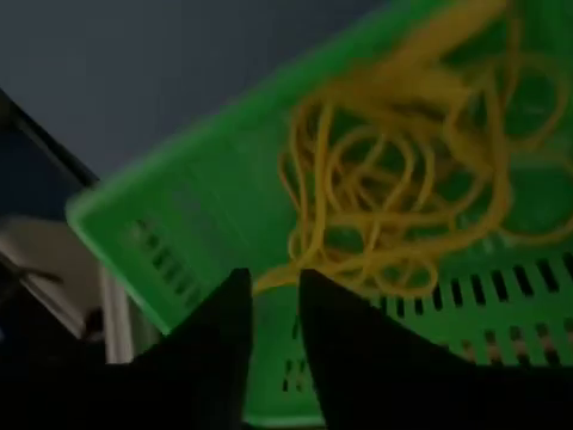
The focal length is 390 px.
The approach-axis offset between the TCP and the green basket at (192, 252) is 1.9in.
For the fingers to line up with the green basket at (192, 252), the hand should shift 1.2in to the left.
